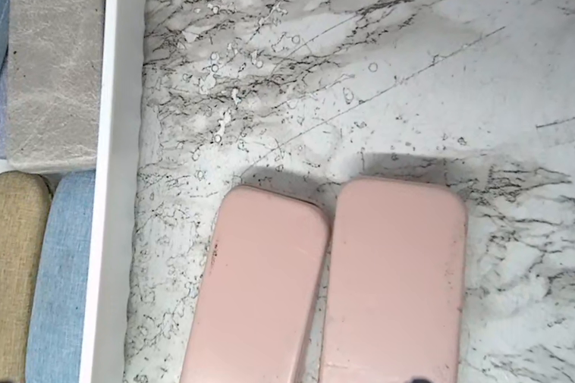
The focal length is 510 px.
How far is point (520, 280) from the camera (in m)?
0.282
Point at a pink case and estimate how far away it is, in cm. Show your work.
Location: (267, 247)
Edge pixels: (190, 333), (303, 357)
Apparent size = sqrt((303 - 190)^2 + (357 - 333)^2) = 116 px
Real size: about 7.0 cm
Depth = focal length * real size / apparent size = 510 * 7.0 / 116 = 30.8 cm
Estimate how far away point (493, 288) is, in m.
0.286
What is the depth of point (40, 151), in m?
0.322
